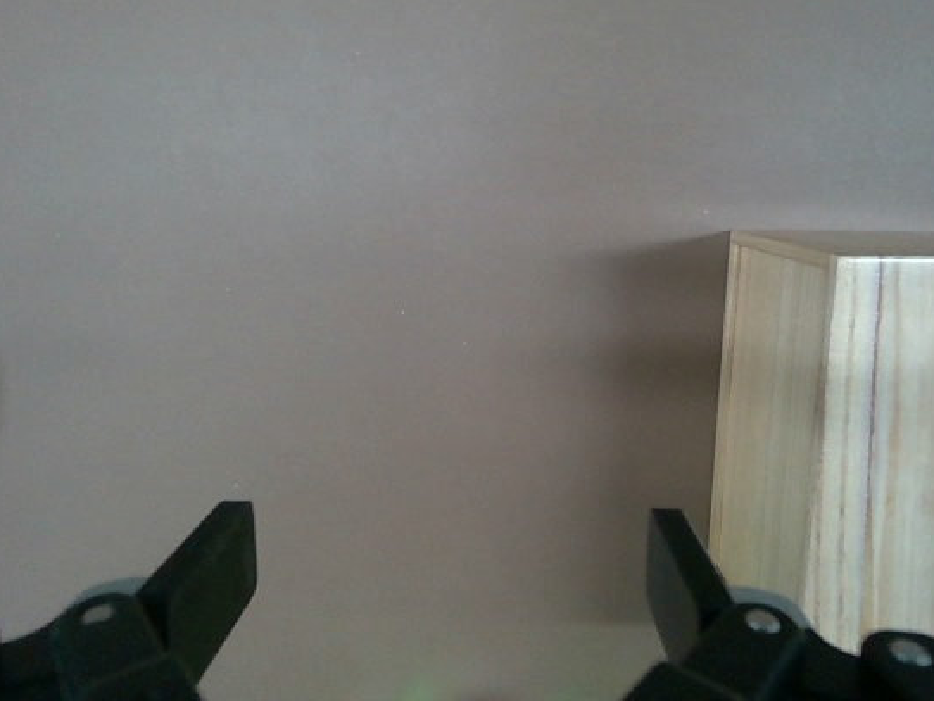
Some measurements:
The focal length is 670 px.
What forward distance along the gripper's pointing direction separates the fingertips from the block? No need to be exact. 10 in in the pointing direction.
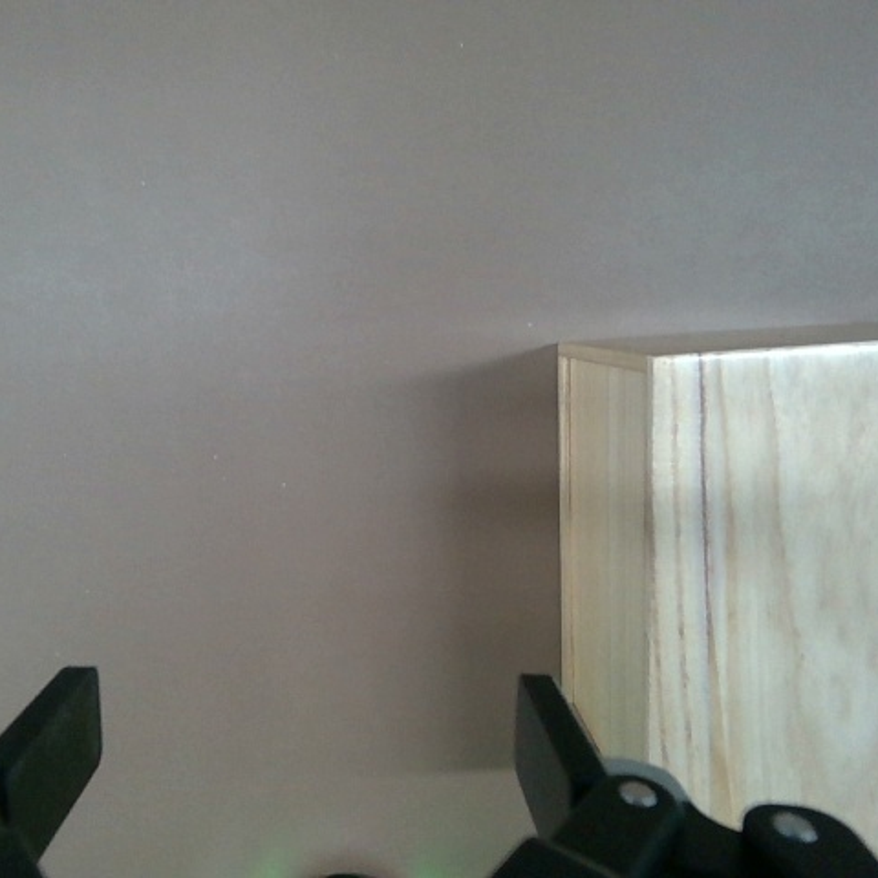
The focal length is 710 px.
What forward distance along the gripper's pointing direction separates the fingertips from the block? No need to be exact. 10 in in the pointing direction.
